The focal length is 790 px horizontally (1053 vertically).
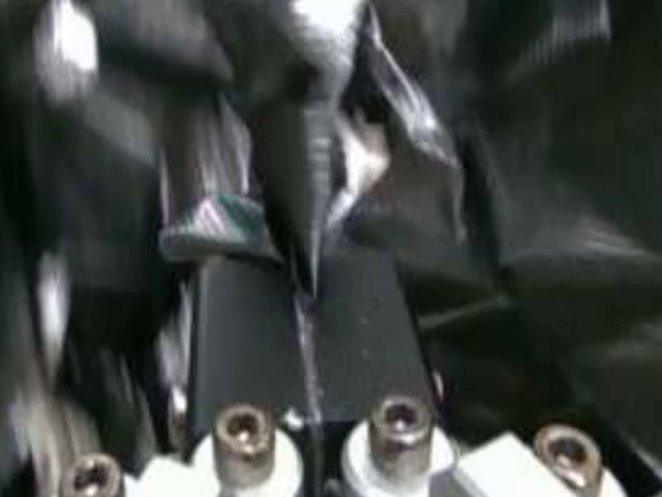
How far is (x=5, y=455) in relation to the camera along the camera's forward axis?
1.443 feet

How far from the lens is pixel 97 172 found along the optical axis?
0.519 meters

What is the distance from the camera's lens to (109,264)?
50.9 centimetres

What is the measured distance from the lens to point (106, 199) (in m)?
0.517

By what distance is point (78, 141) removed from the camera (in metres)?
0.516

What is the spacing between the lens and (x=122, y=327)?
506 mm

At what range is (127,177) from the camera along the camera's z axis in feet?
1.725

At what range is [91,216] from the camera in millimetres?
511

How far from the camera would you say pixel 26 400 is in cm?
45.4
